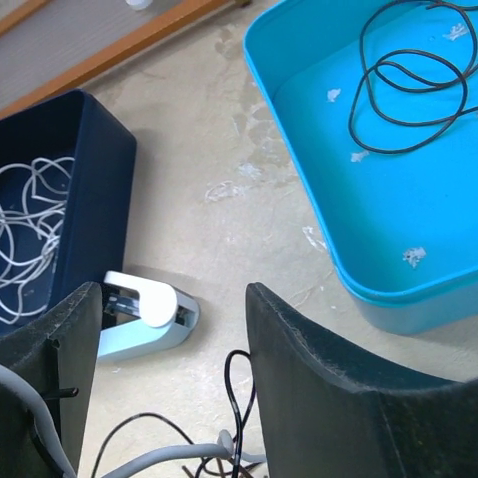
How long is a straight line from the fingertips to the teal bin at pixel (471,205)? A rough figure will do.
16 cm
